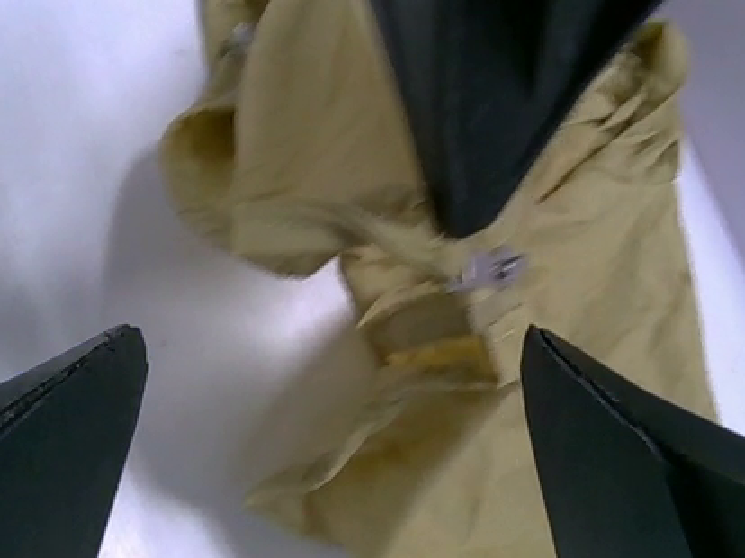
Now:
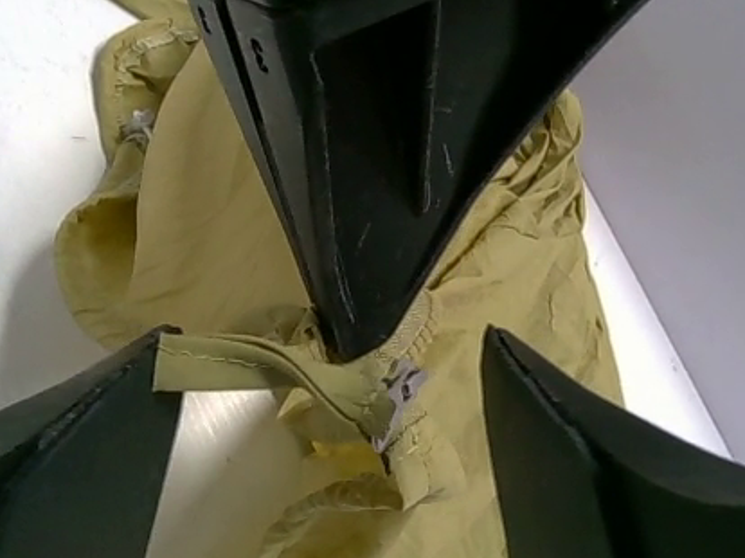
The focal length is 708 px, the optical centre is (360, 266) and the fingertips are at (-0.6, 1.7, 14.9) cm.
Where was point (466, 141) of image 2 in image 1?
[584, 29]
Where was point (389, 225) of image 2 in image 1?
[502, 109]
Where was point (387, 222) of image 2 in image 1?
[501, 105]
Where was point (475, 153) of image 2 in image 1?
[591, 42]
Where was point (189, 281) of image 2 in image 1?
[289, 183]
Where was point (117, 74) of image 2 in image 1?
out of view
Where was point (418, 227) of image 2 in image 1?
[530, 113]
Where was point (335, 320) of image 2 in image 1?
[449, 195]
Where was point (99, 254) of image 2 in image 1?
[199, 161]
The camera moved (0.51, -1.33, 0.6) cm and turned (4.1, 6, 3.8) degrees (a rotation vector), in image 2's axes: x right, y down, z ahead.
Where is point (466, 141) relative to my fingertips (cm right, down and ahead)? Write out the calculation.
In image 1: (584, 29)
Lens distortion: small
With the camera's turn undone = (584, 29) rotated by (-4.1, -6, -3.8) degrees = (487, 78)
Disparity in y = 78 - 141 = -63 px
Pixels from centre = 78 - 266 = -188 px
Depth = (focal length × move down - pixels from centre × move ahead) / disparity = (708 × (-1.33) - (-188) × 0.6) / (-63) = (-941.64 - (-112.8)) / (-63) = -828.84 / (-63) = 13.2 cm
Right of the camera = (x - centre x) × depth / focal length = (466 - 360) × 13.2 / 708 = 2.0 cm
Down from the camera = (y - centre y) × depth / focal length = (141 - 266) × 13.2 / 708 = -2.3 cm
Offset = (right, down, depth) - fingertips = (2.0, -2.3, 13.2) - (-0.6, 1.7, 14.9) = (2.6, -4.0, -1.7) cm
Would the fingertips close on that exact spot? no
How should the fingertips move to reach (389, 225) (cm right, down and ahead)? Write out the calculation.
In image 1: (502, 109)
Lens distortion: small
With the camera's turn undone = (502, 109) rotated by (-4.1, -6, -3.8) degrees = (416, 157)
Disparity in y = 157 - 225 = -68 px
Pixels from centre = 157 - 266 = -109 px
Depth = (focal length × move down - pixels from centre × move ahead) / disparity = (708 × (-1.33) - (-109) × 0.6) / (-68) = (-941.64 - (-65.4)) / (-68) = -876.24 / (-68) = 12.9 cm
Right of the camera = (x - centre x) × depth / focal length = (389 - 360) × 12.9 / 708 = 0.5 cm
Down from the camera = (y - centre y) × depth / focal length = (225 - 266) × 12.9 / 708 = -0.7 cm
Offset = (right, down, depth) - fingertips = (0.5, -0.7, 12.9) - (-0.6, 1.7, 14.9) = (1.1, -2.4, -2.0) cm
Would the fingertips close on that exact spot? no
